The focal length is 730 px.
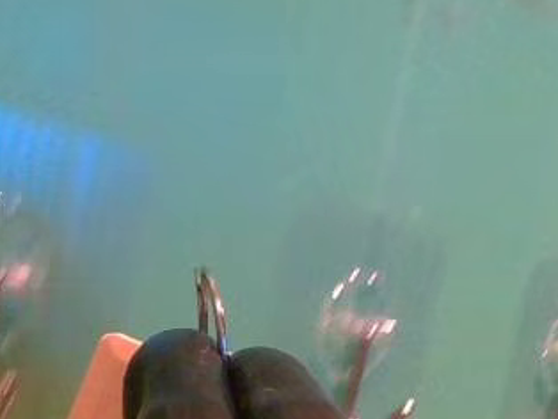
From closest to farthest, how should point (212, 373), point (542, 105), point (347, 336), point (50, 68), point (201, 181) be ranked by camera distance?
point (212, 373) → point (50, 68) → point (201, 181) → point (347, 336) → point (542, 105)

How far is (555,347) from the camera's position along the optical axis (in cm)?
24.5

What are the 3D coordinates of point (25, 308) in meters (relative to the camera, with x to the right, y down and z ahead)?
(-0.048, 0.019, 0.133)

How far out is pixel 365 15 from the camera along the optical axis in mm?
181

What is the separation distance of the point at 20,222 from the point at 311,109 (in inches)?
2.88

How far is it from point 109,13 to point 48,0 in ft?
0.040

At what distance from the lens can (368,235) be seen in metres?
0.187

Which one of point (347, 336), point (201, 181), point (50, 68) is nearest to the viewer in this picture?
point (50, 68)

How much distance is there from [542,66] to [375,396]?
0.352 ft

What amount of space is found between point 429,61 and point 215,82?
0.066 m

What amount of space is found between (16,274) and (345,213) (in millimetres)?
83

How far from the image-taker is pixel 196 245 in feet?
0.508

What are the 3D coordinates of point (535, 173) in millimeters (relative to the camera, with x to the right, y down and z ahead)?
(75, -10, 229)

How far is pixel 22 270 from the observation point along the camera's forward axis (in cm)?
13.2

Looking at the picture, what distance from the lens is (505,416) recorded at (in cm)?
23.2

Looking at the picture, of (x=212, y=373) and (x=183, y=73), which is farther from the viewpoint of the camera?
(x=183, y=73)

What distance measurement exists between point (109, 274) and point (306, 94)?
2.45 inches

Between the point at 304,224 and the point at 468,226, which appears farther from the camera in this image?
the point at 468,226

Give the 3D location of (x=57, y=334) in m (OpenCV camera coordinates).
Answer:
(-0.043, 0.024, 0.137)

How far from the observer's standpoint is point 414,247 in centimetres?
19.8

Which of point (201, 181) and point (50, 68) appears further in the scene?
point (201, 181)

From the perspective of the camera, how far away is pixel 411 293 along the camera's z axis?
19.9 cm

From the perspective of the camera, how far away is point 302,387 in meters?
0.085
